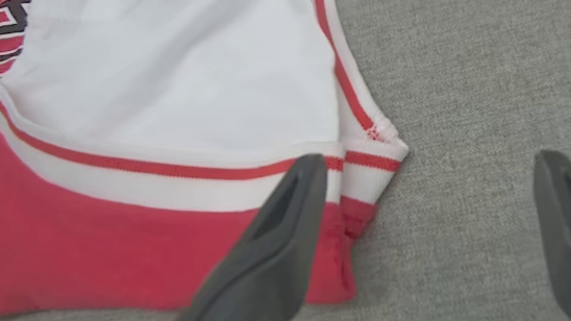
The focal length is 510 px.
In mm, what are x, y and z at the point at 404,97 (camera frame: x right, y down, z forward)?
(38, -20, 162)

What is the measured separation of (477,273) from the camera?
0.131 meters

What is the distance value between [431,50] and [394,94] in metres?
0.020

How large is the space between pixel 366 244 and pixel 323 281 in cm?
1.9

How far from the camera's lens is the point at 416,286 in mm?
138

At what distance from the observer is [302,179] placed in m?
0.098

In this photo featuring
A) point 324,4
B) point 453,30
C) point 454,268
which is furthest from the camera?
point 324,4

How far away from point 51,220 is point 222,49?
7.6cm

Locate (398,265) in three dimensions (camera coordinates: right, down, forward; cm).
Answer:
(3.1, 2.9, 14.3)

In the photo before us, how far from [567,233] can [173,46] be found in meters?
0.157

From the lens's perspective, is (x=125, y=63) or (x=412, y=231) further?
(x=125, y=63)

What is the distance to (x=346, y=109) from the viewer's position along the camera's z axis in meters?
0.161

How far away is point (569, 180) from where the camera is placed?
0.085 m

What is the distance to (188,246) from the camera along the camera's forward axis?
163mm

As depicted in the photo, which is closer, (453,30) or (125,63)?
(453,30)

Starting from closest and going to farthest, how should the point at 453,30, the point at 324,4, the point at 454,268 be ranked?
the point at 454,268 < the point at 453,30 < the point at 324,4

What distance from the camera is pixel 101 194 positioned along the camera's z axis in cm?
17.9

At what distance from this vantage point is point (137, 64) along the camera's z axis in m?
0.201

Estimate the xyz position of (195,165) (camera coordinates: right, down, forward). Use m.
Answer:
(-0.026, 0.001, 0.168)

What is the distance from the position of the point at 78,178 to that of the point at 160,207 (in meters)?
0.033

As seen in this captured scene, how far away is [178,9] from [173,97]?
40 mm

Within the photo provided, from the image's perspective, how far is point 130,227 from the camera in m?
0.173

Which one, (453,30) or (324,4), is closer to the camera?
(453,30)
